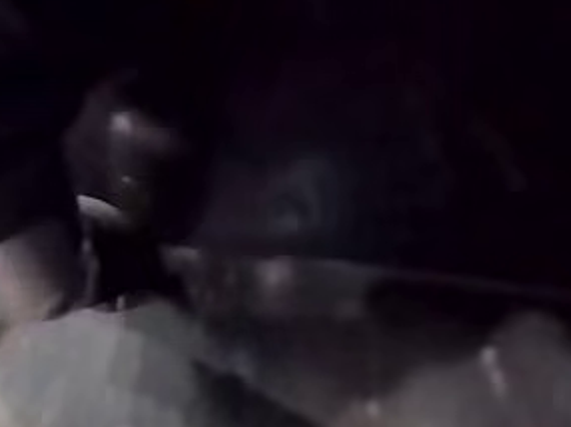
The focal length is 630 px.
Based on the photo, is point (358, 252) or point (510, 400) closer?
point (510, 400)

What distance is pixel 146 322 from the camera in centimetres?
12.2

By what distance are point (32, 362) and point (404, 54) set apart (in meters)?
0.103

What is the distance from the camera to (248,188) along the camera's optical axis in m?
0.105

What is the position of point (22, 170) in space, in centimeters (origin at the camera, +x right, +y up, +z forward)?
(-3.2, 0.5, 7.7)

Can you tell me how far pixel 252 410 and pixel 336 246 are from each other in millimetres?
29

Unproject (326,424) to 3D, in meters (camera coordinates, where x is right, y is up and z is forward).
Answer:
(0.006, -0.029, 0.086)

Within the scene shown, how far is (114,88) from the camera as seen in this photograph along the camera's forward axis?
0.100 m

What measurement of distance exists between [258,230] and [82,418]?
0.051 meters

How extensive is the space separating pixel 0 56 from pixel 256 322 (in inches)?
2.30

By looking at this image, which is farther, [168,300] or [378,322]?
[168,300]

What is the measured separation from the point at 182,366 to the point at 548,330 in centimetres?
6.3

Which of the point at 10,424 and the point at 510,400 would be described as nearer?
the point at 510,400

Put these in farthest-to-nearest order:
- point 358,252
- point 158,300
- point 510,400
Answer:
point 158,300 → point 358,252 → point 510,400

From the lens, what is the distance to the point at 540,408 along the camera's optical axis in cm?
7.1

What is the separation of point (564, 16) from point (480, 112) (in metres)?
0.015

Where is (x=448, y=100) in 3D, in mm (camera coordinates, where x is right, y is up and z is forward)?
(22, 15, 89)

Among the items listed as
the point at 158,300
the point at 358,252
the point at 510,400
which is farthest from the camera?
the point at 158,300

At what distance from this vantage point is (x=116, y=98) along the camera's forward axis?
0.330ft

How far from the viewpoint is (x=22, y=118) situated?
7.1 cm

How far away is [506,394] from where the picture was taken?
75 mm

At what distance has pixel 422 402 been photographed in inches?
3.16

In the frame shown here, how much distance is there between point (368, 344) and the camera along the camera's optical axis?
0.299ft
